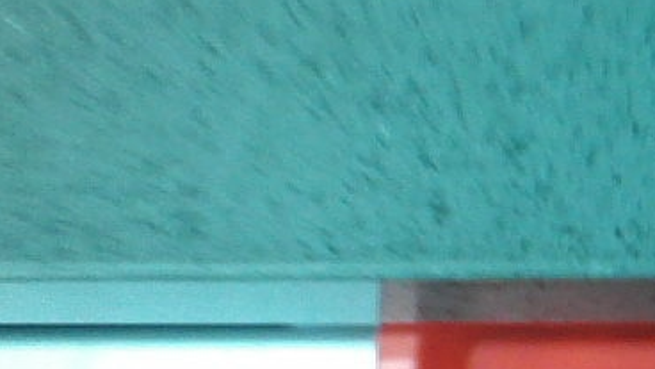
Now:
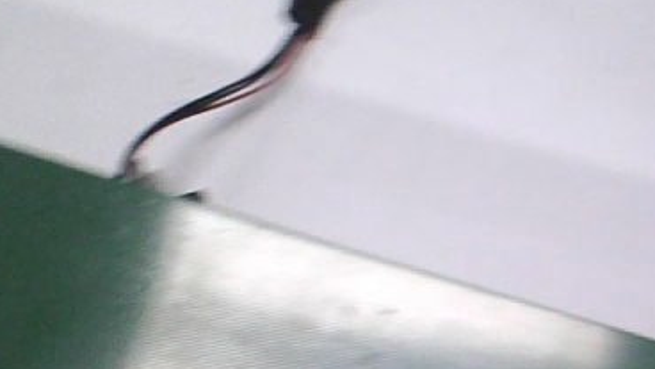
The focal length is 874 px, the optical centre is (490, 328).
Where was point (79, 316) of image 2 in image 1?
out of view
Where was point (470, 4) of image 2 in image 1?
out of view
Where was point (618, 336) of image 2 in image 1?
out of view
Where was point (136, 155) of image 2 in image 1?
out of view
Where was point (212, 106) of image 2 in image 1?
out of view
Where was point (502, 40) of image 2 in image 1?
out of view
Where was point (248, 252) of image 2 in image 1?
out of view
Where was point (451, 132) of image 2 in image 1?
out of view
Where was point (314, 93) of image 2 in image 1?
out of view
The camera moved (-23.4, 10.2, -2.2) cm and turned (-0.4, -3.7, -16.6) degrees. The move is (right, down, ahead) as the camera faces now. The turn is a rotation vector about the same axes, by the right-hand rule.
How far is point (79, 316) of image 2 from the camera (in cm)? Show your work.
Match in image 1: out of view, so can't triangulate
Depth: about 23.5 cm
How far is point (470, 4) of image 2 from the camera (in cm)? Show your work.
Match in image 1: out of view, so can't triangulate
Depth: about 33.3 cm
